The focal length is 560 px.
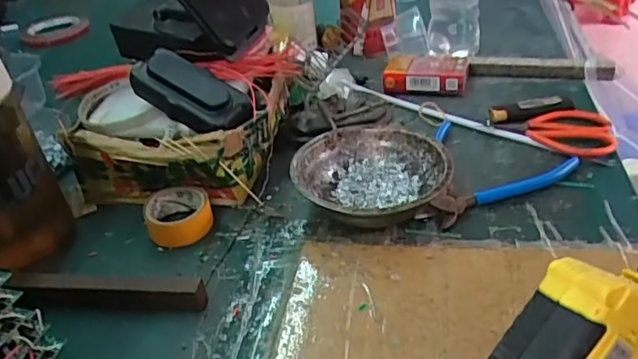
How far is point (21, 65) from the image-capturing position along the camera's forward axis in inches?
26.76

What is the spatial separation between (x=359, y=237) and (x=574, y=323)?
27.1 cm

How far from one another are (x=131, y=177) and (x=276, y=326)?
20.0cm

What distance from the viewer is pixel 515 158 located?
20.34 inches

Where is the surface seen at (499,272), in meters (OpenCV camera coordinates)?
(0.127, 0.065, 0.395)

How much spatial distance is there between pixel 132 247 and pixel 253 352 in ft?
0.52

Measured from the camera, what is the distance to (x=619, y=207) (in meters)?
0.45

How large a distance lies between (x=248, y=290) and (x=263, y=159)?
0.461 ft

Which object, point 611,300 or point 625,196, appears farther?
point 625,196

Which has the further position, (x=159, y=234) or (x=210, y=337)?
(x=159, y=234)

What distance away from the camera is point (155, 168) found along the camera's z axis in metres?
0.48

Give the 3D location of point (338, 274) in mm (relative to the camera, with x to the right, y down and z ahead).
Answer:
(14, 69, 410)

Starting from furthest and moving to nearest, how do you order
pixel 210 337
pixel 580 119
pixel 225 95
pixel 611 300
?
pixel 580 119 → pixel 225 95 → pixel 210 337 → pixel 611 300

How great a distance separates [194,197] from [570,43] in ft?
4.03

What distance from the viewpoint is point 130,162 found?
477mm

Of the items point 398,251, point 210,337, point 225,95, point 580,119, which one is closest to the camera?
point 210,337

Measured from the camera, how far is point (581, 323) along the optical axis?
0.570 feet

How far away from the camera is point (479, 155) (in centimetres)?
52.3

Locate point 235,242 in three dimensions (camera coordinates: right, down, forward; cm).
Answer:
(-6.8, 5.1, 45.6)

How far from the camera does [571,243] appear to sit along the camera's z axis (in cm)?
41.2

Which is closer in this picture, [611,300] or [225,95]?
[611,300]

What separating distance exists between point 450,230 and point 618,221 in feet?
0.41

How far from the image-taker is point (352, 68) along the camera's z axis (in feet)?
2.26
